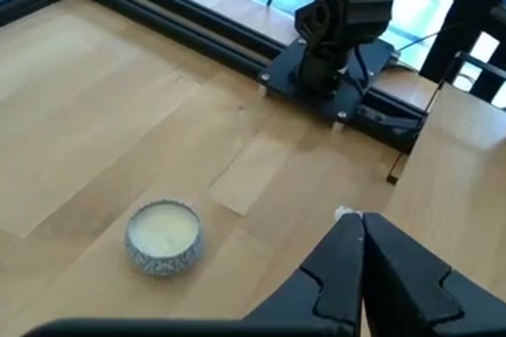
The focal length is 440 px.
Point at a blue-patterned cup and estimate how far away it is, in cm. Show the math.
Location: (164, 234)
Edge pixels: (125, 237), (203, 237)
Span in pixels = 203 - 125 = 78 px
Actual span ~ 6.1 cm
Distance from the camera = focal length * actual span / span in pixels = 440 * 6.1 / 78 = 34.4 cm
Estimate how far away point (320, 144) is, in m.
0.53
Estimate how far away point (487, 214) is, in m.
0.31
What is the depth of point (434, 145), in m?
0.35
